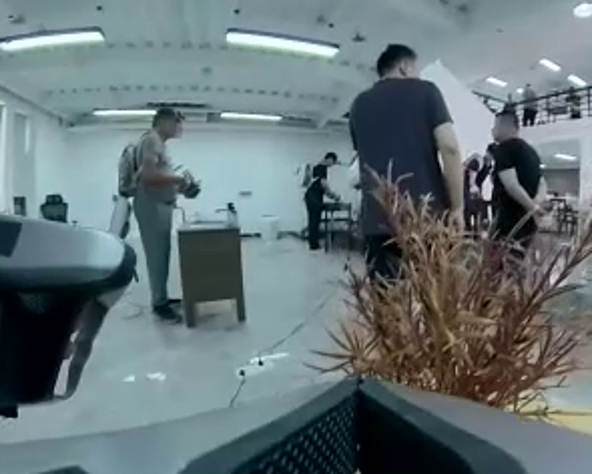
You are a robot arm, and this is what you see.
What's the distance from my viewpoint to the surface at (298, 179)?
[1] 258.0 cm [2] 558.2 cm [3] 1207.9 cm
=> [2]
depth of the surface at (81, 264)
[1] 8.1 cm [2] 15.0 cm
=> [2]
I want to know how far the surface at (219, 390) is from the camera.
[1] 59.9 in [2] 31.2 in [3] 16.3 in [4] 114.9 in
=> [1]
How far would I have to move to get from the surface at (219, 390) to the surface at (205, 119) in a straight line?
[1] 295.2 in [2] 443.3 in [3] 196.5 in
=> [3]
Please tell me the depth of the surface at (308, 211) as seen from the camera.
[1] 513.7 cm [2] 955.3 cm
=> [1]
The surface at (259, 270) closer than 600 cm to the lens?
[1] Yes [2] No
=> [1]
